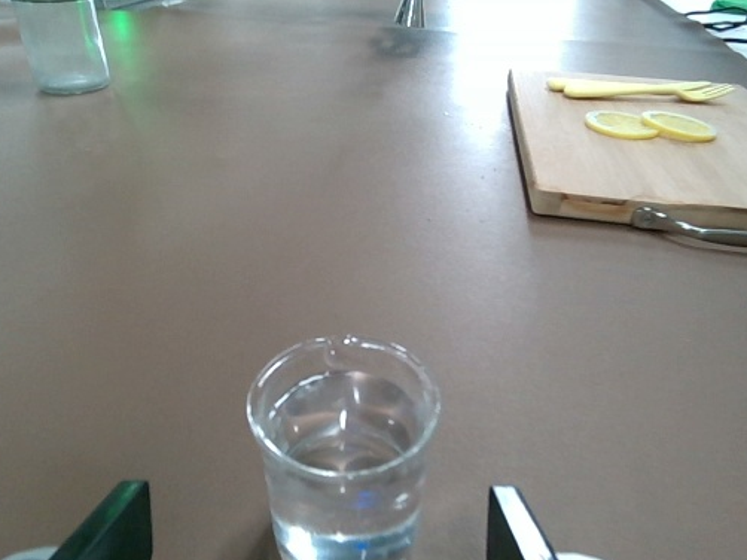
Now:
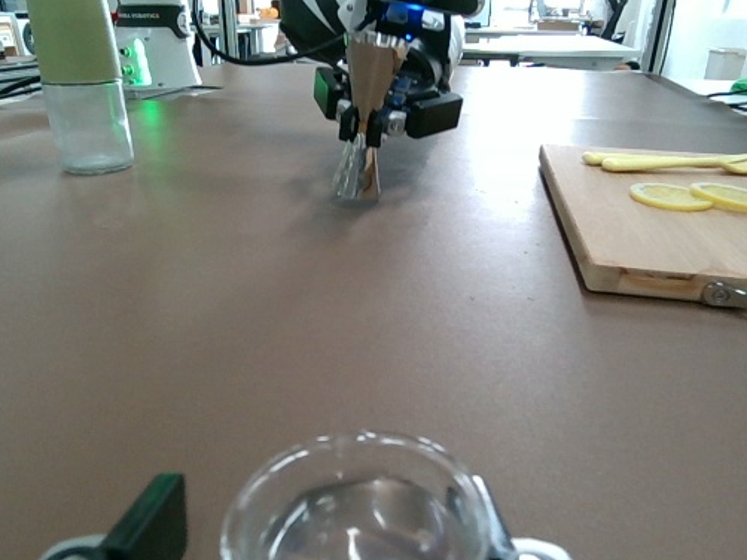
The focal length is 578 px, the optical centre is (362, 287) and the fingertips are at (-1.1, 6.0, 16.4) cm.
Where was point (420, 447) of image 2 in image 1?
[391, 350]
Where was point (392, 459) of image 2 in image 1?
[369, 358]
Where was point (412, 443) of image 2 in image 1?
[385, 347]
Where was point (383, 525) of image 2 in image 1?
[360, 403]
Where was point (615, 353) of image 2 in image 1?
[548, 271]
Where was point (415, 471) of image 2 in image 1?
[386, 367]
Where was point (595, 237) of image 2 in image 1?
[545, 164]
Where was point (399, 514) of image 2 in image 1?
[373, 397]
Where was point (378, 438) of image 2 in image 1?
[359, 342]
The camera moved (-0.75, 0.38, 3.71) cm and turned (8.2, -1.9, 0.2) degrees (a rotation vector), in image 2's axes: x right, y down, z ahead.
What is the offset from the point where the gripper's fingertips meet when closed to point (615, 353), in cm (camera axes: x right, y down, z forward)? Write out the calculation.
In image 1: (548, 271)
Lens distortion: small
Corrected for the turn = (548, 271) rotated by (-8.2, 1.9, -0.2) degrees = (571, 354)
Parallax in x = 571 − 615 = -44 px
Pixels from centre = 571 − 362 = 209 px
Depth = (focal length × move right − pixels from centre × move ahead) ÷ parallax = (578 × (-0.75) − 209 × 3.71) ÷ (-44) = (-433.5 − 775.39) ÷ (-44) = -1208.89 ÷ (-44) = 27.5 cm
Right of the camera = (x − centre x) × depth ÷ focal length = (615 − 362) × 27.5 ÷ 578 = 12.0 cm
Down from the camera = (y − centre y) × depth ÷ focal length = (353 − 287) × 27.5 ÷ 578 = 3.1 cm
Offset = (right, down, depth) − fingertips = (12.0, 3.1, 27.5) − (-1.1, 6.0, 16.4) = (13.1, -2.9, 11.1) cm
Would closing now pinch that exact spot? no
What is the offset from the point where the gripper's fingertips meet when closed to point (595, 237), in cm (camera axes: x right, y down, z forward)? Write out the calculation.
In image 1: (545, 164)
Lens distortion: small
Corrected for the turn = (545, 164) rotated by (-8.2, 1.9, -0.2) degrees = (562, 247)
Parallax in x = 562 − 595 = -33 px
Pixels from centre = 562 − 362 = 200 px
Depth = (focal length × move right − pixels from centre × move ahead) ÷ parallax = (578 × (-0.75) − 200 × 3.71) ÷ (-33) = (-433.5 − 742) ÷ (-33) = -1175.5 ÷ (-33) = 35.6 cm
Right of the camera ≈ 14.5 cm
Down from the camera ≈ -3.1 cm
Offset = (right, down, depth) − fingertips = (14.5, -3.1, 35.6) − (-1.1, 6.0, 16.4) = (15.6, -9.1, 19.2) cm
Would closing now pinch that exact spot? no
